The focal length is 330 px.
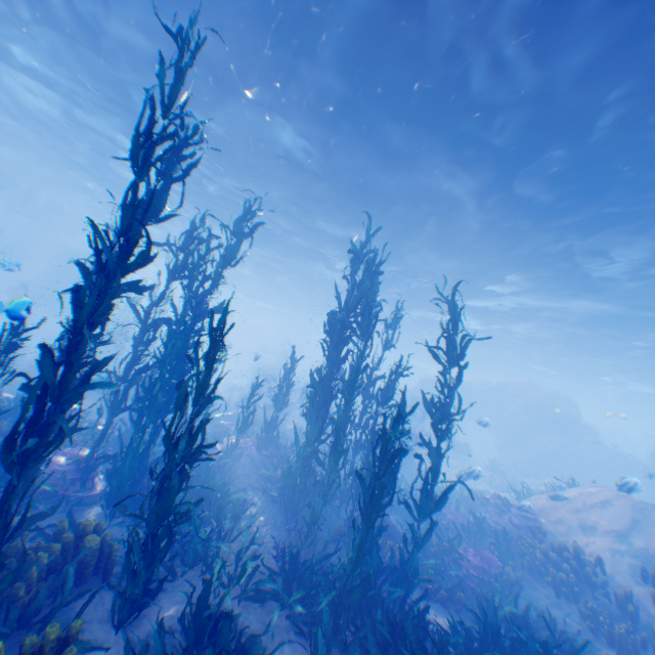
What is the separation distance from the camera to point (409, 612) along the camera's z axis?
565 cm

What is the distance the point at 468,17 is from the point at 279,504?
41.3ft

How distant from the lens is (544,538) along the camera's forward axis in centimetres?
1054

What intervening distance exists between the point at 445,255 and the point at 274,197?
9710mm

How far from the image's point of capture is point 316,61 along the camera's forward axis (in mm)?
9211

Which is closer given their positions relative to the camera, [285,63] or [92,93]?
[285,63]

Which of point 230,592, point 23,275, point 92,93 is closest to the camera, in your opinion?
point 230,592

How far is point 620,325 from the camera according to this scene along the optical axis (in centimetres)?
2019

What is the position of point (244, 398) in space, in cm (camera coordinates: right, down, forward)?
(-591, 504, 2320)

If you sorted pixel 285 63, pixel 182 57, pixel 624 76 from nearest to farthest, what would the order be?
1. pixel 182 57
2. pixel 624 76
3. pixel 285 63

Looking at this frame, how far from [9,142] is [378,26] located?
24.5 meters

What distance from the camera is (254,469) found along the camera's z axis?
992cm

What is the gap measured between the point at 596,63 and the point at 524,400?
92.0 feet

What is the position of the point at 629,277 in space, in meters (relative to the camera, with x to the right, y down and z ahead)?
(13.81, -2.27, 14.95)

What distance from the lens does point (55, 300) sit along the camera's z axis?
28.3 metres

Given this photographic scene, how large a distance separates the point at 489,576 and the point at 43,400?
10807mm

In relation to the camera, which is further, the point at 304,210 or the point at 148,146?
the point at 304,210

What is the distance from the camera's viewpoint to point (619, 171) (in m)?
9.79

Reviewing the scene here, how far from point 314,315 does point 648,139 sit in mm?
38803

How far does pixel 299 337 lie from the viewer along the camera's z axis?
255 feet

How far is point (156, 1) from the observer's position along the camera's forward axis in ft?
29.1

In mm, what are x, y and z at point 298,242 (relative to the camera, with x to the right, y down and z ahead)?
(-1968, -5765, 22094)

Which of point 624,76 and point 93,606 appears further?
point 624,76
